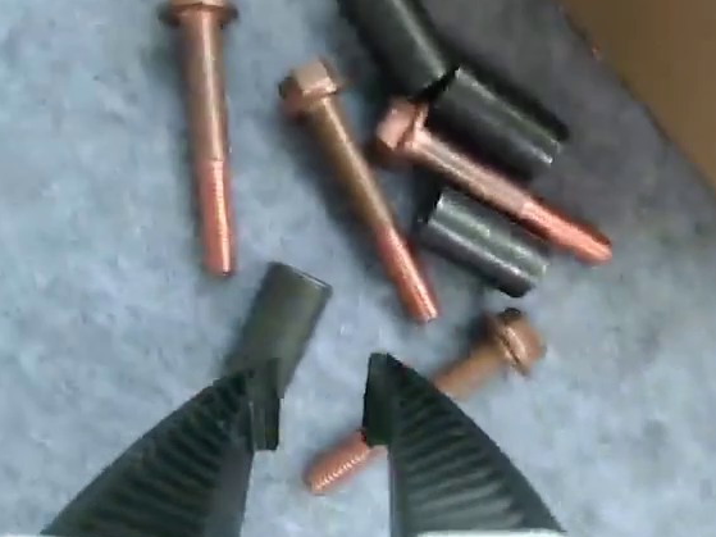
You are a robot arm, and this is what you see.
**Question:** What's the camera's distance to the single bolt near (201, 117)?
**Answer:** about 148 millimeters

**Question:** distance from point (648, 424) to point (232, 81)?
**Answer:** about 156 millimeters

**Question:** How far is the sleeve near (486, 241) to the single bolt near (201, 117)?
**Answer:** about 80 millimeters

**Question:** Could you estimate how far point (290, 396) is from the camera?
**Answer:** about 162 millimeters

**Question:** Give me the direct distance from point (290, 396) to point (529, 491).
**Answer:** about 87 millimeters

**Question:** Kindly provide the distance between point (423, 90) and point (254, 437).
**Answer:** about 93 millimeters

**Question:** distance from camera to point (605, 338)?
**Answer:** about 171 millimeters

